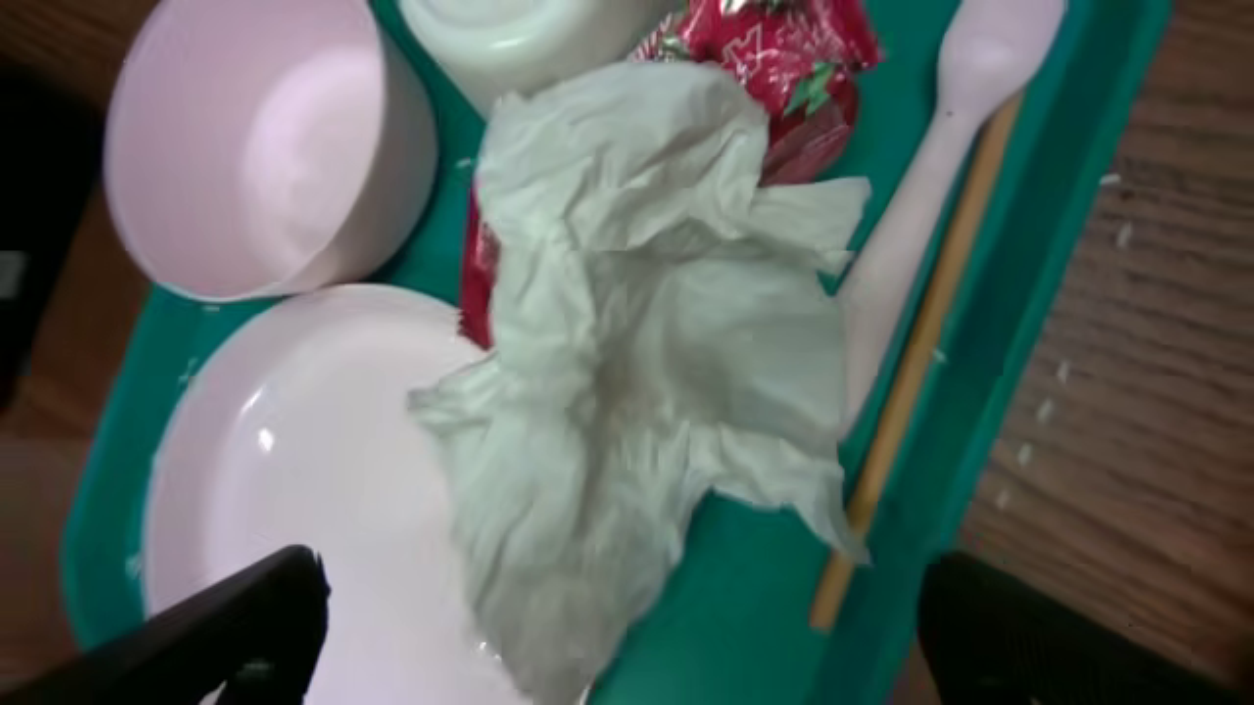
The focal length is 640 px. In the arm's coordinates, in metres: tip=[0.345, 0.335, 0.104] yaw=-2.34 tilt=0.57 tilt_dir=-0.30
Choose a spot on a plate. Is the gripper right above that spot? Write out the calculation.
Plate: at (298, 461)
Spot straight below the gripper: (705, 500)
Gap right in the picture ≈ -0.161 m
Gap up in the picture ≈ 0.002 m
Picture right, in the arm's axes = (cos(yaw), sin(yaw)) = (cos(-2.34), sin(-2.34)) = (-0.696, -0.718)
Picture up, in the arm's axes = (-sin(yaw), cos(yaw)) = (0.718, -0.696)
Move = gap right * picture right + gap up * picture up = -0.161 * (-0.696, -0.718) + 0.002 * (0.718, -0.696) = (0.113, 0.114) m
Goal = tip + move = (0.345, 0.335) + (0.113, 0.114) = (0.458, 0.449) m
Length of the move = sqrt(0.113^2 + 0.114^2) = 0.161 m
Lined up (within 0.02 m)? 0.161 >= 0.02, so no
